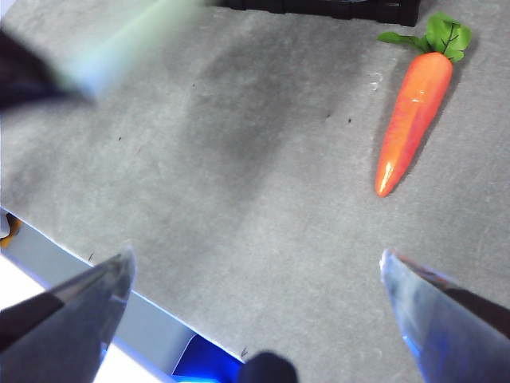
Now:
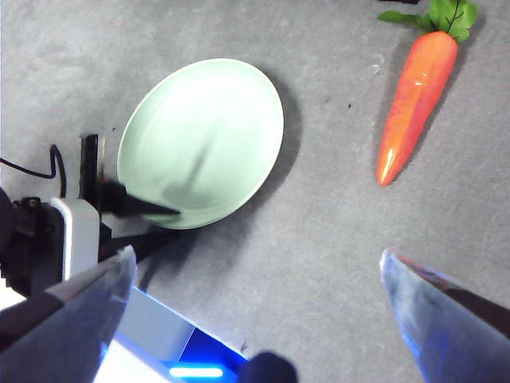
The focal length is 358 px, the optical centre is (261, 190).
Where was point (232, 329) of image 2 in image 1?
[233, 335]
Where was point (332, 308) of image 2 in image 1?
[332, 315]
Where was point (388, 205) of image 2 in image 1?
[386, 215]
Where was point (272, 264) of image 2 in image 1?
[273, 271]
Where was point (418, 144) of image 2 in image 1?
[415, 158]
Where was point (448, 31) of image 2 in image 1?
[443, 52]
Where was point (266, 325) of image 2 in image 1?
[267, 331]
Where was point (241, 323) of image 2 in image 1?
[242, 329]
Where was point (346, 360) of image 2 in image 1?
[345, 365]
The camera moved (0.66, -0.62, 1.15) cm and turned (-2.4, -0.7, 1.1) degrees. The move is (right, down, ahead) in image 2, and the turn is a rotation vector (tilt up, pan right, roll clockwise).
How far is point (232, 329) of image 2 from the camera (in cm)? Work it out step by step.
Match in image 1: (233, 335)
Lens distortion: small
Without the rotation = (233, 335) rotated by (2.4, 0.7, -1.1) degrees = (240, 318)
Parallax in y = 318 - 329 = -11 px
Pixels from centre = 318 - 190 = 128 px
Depth = (focal length * move down - pixels from centre * move ahead) / parallax = (358 * (-0.62) - 128 * 1.15) / (-11) = (-221.96 - 147.2) / (-11) = -369.16 / (-11) = 33.6 cm
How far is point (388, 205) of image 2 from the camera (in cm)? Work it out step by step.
Match in image 1: (386, 215)
Lens distortion: small
Without the rotation = (386, 215) rotated by (2.4, 0.7, -1.1) degrees = (391, 198)
Parallax in y = 198 - 205 = -7 px, too small to triangulate
Estimated depth ≈ 31.2 cm
